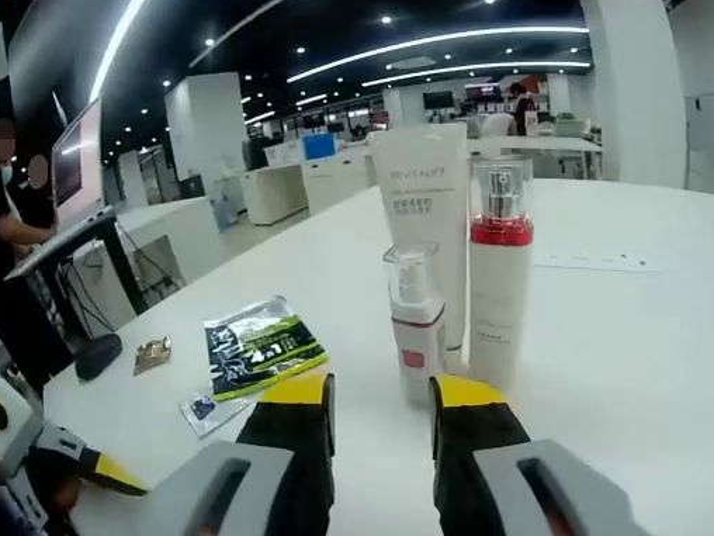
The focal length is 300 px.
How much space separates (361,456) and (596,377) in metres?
0.189

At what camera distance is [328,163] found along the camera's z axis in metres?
2.756

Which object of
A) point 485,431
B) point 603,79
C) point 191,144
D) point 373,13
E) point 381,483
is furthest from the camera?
point 191,144

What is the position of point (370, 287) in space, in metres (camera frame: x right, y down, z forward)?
(0.017, 0.025, 0.381)

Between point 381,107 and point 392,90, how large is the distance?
0.396 metres

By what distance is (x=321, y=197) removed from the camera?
2961 mm

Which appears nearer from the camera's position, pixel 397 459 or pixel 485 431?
pixel 485 431

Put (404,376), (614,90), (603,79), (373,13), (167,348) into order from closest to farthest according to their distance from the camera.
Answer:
1. (404,376)
2. (167,348)
3. (614,90)
4. (603,79)
5. (373,13)

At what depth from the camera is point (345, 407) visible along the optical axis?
8.51 inches

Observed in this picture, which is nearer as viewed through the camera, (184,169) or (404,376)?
(404,376)

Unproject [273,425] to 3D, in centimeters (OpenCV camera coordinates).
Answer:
(-2.6, 4.8, 7.9)

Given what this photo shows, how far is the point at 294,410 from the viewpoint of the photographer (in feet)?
0.293

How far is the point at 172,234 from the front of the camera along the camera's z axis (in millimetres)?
1639

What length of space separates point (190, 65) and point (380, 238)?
4762 mm

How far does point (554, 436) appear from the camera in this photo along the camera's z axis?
143mm

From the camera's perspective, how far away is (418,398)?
0.201 metres

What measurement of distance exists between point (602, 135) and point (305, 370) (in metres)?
2.946

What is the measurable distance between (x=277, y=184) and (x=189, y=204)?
6.159ft

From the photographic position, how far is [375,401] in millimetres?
216

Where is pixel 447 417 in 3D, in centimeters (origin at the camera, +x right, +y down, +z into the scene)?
(2.7, 4.7, 8.1)

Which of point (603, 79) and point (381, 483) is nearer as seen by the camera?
point (381, 483)

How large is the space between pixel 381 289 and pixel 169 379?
28.1 cm

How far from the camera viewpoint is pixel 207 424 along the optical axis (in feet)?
0.682
